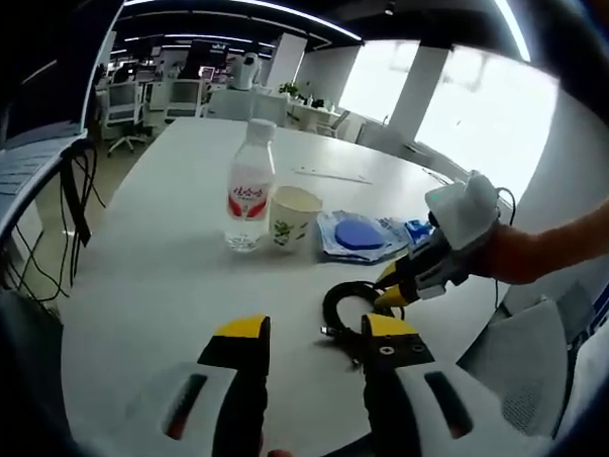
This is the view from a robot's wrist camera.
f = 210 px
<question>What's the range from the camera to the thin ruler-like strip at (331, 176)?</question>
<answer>63.9 cm</answer>
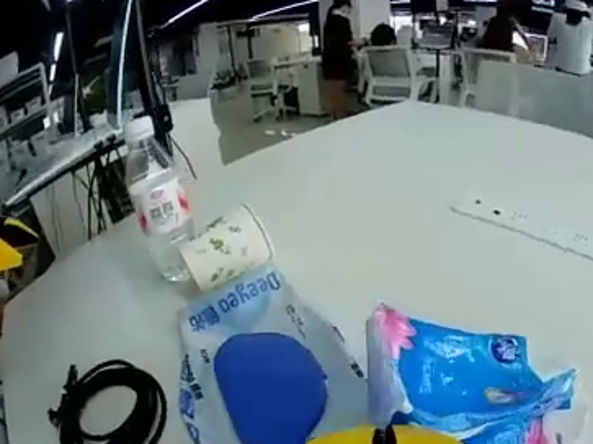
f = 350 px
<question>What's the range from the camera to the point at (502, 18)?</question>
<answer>221.2 cm</answer>
